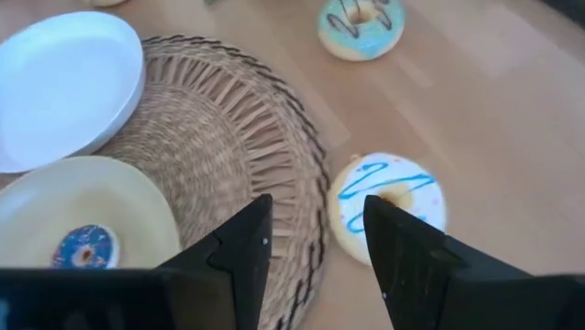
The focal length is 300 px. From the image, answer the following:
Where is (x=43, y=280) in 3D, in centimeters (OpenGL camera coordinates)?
(-2.8, -1.3, -3.4)

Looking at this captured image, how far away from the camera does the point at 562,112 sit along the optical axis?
0.832 ft

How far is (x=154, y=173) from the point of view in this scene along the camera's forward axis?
0.896 feet

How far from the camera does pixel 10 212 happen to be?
256mm

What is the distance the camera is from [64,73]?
1.087 ft

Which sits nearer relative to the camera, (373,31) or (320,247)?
(320,247)

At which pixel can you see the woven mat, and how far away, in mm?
(234, 146), 275 mm

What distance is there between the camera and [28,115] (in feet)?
1.026

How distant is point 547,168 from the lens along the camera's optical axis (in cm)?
23.7

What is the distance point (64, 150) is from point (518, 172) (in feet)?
1.300

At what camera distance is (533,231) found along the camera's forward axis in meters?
0.221

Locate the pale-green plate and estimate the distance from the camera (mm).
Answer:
(132, 200), 252 mm

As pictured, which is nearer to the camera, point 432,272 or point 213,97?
point 432,272

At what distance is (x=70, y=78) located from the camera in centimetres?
32.7

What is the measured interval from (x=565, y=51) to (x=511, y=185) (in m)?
0.148

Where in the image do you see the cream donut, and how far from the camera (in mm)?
(422,198), 210 mm

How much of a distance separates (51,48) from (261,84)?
0.259m

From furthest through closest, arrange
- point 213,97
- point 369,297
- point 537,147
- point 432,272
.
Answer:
point 213,97, point 537,147, point 369,297, point 432,272

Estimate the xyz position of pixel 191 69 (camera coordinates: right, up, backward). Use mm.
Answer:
(-107, 101, -321)

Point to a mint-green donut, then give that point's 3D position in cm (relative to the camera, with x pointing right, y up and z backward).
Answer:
[360, 24], at (6.4, 13.0, -28.2)

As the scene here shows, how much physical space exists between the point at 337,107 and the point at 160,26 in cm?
23.9
